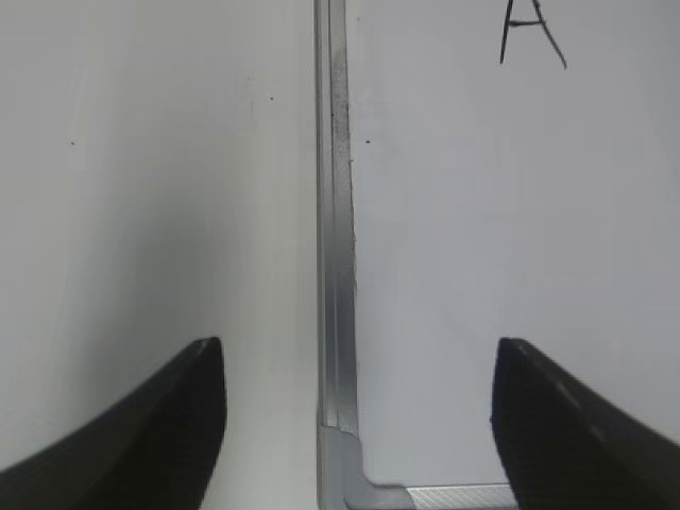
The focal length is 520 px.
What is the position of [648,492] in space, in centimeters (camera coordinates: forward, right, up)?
(6.4, 3.7, -3.1)

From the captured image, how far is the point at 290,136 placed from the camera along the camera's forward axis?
31.4 cm

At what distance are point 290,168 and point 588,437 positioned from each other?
9.83 inches

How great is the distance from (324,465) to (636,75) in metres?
0.32

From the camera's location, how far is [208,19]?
32.9 centimetres

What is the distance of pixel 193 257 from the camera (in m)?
0.29

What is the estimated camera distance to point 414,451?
10.67 inches

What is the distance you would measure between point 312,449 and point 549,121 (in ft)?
0.80

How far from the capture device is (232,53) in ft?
1.06

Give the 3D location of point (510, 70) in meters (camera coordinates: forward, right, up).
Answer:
(0.344, 0.111, 0.109)

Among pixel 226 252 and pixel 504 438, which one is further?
pixel 226 252

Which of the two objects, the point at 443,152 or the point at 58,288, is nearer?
the point at 58,288

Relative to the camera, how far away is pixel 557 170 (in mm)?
327

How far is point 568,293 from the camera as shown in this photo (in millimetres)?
306

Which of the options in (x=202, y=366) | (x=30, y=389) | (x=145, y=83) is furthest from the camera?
(x=145, y=83)

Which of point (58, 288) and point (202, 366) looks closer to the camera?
point (202, 366)

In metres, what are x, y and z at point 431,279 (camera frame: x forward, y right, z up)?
(0.297, 0.052, -0.024)

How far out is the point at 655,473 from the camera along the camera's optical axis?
2.69 inches

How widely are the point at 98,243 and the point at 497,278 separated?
223mm

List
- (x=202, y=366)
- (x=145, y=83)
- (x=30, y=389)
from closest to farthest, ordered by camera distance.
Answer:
(x=202, y=366), (x=30, y=389), (x=145, y=83)

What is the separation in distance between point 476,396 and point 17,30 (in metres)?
0.34

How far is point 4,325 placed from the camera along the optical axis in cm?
26.6

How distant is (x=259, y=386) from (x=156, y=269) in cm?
8.4
